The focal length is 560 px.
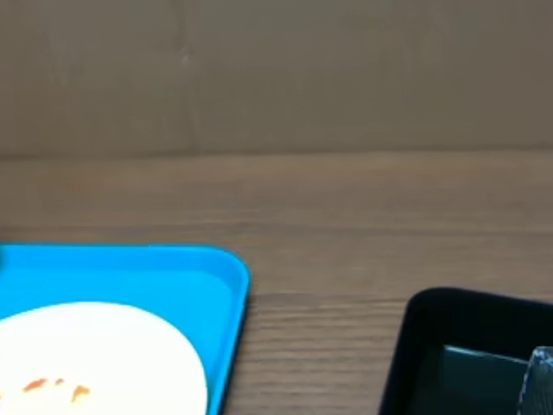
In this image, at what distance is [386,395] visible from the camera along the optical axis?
0.279 meters

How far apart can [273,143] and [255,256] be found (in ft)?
0.685

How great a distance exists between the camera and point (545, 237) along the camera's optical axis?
459 millimetres

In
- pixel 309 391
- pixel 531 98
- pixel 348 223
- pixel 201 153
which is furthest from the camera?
pixel 201 153

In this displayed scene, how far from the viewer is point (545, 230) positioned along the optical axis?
0.466 metres

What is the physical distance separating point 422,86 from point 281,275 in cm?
27.4

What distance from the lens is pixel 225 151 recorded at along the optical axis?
652 mm

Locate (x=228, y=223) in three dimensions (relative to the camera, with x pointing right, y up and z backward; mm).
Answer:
(-45, -14, -513)

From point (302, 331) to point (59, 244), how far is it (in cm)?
22.6

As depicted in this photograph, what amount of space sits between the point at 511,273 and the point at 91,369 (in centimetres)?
30.3

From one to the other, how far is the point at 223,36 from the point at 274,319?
12.72 inches

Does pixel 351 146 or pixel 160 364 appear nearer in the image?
pixel 160 364

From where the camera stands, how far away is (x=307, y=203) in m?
0.536

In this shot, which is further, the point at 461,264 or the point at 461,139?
the point at 461,139

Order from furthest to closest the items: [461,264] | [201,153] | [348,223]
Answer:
[201,153] → [348,223] → [461,264]

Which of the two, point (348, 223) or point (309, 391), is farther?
point (348, 223)

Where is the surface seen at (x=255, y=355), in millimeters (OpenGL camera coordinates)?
(-14, -95, -363)

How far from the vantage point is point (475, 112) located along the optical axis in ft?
1.934

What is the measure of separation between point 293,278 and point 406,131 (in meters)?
0.260

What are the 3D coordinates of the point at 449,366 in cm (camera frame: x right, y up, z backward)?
(10.3, -9.4, -34.2)

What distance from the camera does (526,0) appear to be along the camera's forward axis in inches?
20.69

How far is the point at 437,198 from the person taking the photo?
528 mm

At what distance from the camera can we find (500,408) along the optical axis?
0.313 m
